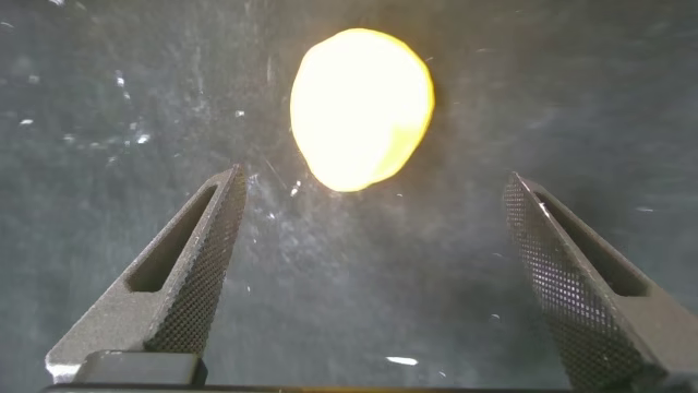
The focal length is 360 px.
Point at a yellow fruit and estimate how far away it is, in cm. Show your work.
Position in the image: (362, 94)
Endpoints: (328, 38), (395, 172)
Size in pixels = sqrt((395 - 328)^2 + (172 - 38)^2) = 150 px
True size: about 6.8 cm
Depth = focal length * true size / size in pixels = 360 * 6.8 / 150 = 16.3 cm
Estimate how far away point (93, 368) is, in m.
0.063
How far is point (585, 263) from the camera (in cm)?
8.6
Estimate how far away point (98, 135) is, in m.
0.230
